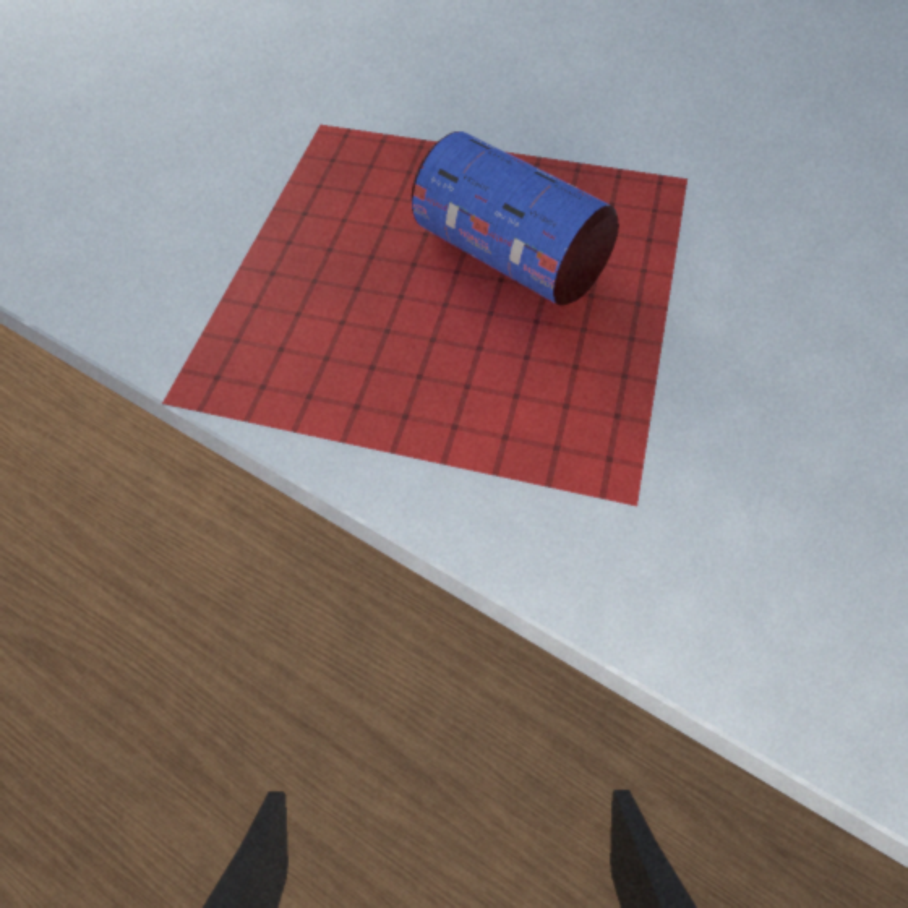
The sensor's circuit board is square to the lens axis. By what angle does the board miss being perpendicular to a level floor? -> ~58 degrees
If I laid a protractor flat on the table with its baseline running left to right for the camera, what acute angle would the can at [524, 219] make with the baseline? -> ~40 degrees
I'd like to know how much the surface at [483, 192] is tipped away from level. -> ~34 degrees
